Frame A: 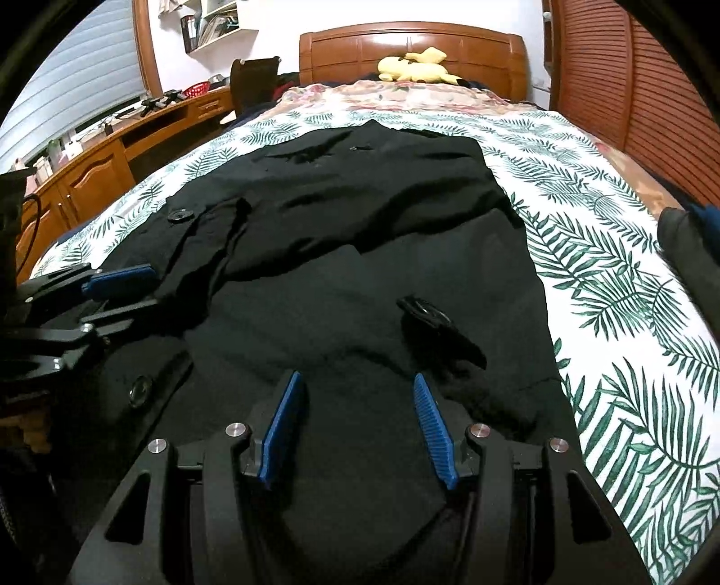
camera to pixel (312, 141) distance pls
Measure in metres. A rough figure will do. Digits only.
0.32

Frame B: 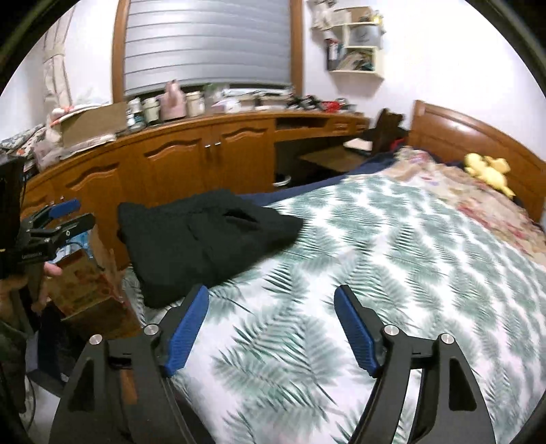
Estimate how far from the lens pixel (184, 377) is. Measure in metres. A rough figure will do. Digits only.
0.14

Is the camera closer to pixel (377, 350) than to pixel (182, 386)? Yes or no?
yes

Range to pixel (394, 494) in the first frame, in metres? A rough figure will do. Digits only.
0.08

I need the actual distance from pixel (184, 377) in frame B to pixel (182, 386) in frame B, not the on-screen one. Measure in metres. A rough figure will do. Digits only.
0.01

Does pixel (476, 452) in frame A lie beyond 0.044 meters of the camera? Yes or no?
yes

